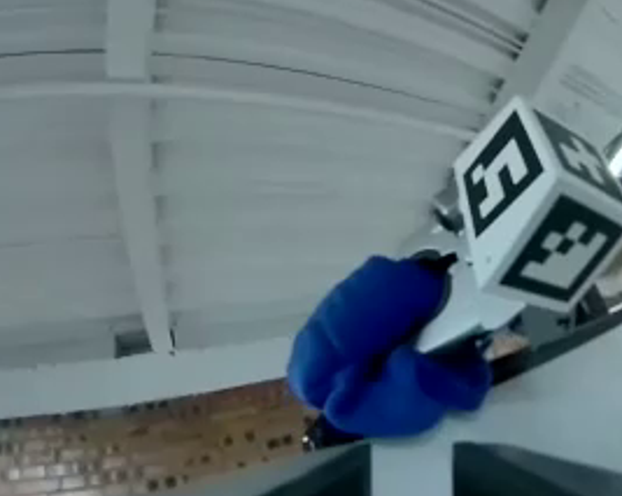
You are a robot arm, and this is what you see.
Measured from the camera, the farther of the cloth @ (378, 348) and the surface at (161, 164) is the surface at (161, 164).
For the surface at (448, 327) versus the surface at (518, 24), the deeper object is the surface at (518, 24).
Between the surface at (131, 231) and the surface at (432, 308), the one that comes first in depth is the surface at (432, 308).
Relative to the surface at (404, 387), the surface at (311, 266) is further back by 1744 millimeters.
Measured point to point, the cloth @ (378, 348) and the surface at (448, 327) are 45 millimeters apart.
